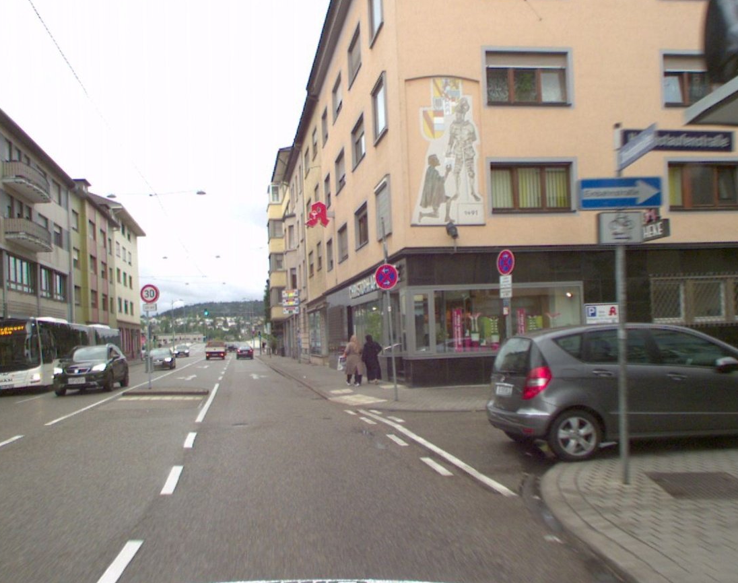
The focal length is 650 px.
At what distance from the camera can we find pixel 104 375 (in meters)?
20.7

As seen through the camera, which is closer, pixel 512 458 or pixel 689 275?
pixel 512 458

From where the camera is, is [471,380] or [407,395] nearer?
[407,395]

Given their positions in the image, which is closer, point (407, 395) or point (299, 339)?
point (407, 395)

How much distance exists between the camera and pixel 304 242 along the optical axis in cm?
4422

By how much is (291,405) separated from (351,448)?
21.3 feet

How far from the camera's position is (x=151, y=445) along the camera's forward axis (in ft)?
30.1

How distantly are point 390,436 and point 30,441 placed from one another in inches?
218

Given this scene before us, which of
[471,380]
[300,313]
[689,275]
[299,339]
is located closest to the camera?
[471,380]

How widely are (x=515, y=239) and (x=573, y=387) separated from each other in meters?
11.6

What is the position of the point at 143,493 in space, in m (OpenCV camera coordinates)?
(-2.33, 2.04, 6.36)

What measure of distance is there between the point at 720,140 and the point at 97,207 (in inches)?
2240

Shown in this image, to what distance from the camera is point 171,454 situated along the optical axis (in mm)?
8476

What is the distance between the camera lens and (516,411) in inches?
316

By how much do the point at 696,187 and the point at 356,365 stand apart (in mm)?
14575

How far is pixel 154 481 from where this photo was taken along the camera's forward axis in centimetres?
674

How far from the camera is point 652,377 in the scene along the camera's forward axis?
315 inches

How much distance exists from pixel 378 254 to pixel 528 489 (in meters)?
15.8

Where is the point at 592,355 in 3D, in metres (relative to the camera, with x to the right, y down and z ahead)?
(2.60, 0.77, 8.06)

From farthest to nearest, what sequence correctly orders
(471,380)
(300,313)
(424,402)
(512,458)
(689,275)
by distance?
(300,313) → (689,275) → (471,380) → (424,402) → (512,458)

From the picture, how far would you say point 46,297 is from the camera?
1597 inches

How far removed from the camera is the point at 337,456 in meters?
8.15

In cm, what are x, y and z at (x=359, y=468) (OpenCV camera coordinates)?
(-15, 202, 743)
